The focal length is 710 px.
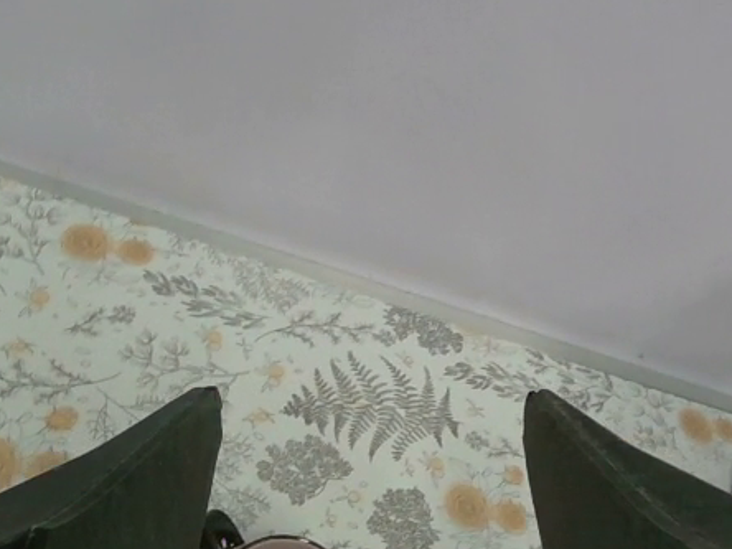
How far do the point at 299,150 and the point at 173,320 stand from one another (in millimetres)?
173

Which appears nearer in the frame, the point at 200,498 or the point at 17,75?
the point at 200,498

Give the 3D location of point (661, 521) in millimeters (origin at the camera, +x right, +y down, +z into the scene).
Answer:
(34, 28, 78)

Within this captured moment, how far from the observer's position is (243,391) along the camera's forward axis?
568 millimetres

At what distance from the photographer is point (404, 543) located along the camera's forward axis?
535 mm

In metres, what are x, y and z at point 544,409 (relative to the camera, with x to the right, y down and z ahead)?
(0.034, 0.026, 0.134)

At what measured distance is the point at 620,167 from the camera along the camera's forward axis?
547 millimetres

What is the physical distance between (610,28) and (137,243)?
16.21 inches

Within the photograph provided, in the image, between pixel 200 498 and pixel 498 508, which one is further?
pixel 498 508

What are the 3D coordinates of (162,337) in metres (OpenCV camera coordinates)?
(-0.164, 0.051, 0.575)

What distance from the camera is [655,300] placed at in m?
0.661

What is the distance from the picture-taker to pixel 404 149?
0.561 metres

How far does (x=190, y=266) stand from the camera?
24.59 inches

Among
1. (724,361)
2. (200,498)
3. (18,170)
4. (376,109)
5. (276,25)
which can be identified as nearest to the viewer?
(200,498)

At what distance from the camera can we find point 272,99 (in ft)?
1.774

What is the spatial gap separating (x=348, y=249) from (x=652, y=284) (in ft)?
0.924

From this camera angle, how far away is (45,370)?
526 millimetres

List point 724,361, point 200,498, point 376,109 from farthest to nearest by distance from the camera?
point 724,361 > point 376,109 > point 200,498

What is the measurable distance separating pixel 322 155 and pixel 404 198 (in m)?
0.079

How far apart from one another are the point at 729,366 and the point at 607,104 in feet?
1.224

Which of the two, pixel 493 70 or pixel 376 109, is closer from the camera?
pixel 493 70

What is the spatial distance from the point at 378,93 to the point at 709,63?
0.227m

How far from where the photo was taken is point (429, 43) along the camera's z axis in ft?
1.603
